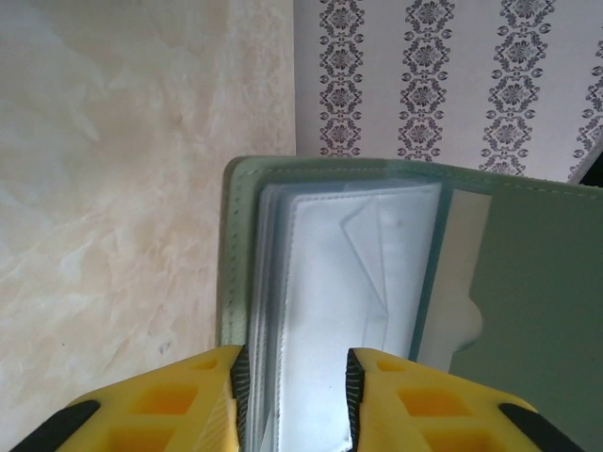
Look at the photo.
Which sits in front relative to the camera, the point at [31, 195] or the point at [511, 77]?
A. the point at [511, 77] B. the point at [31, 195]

B

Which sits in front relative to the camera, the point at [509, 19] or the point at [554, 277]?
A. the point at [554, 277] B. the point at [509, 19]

A

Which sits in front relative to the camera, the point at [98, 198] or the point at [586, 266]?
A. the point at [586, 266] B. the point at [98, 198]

A

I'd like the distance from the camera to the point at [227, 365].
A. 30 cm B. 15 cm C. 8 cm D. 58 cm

C

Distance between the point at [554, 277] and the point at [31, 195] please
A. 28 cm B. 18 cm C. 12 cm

B

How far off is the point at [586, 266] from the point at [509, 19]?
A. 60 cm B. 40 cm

A

